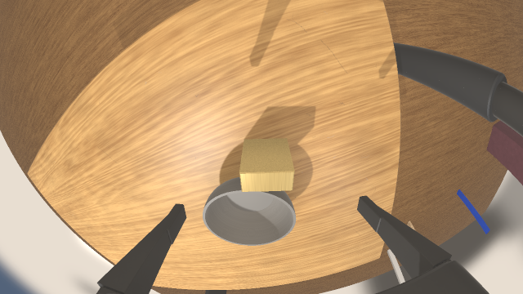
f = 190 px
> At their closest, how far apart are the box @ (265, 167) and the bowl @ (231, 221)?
0.4 centimeters
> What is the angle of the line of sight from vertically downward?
31 degrees
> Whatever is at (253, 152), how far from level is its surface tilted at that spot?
90 degrees
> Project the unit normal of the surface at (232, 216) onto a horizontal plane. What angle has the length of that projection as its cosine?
40 degrees
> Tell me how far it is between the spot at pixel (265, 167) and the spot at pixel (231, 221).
12.1 centimeters
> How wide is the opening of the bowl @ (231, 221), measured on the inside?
9.5 centimeters
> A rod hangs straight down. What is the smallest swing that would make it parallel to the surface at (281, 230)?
7 degrees
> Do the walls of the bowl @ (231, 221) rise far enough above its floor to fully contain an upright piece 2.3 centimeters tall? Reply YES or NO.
YES
